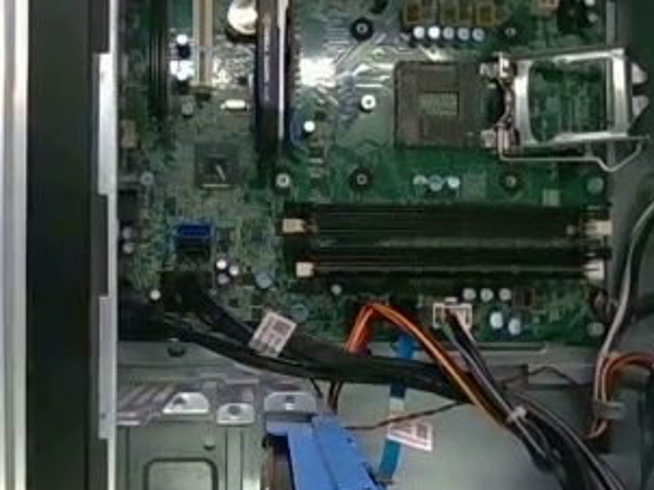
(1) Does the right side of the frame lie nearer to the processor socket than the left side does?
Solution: Yes
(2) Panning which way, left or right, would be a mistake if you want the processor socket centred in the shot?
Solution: Left
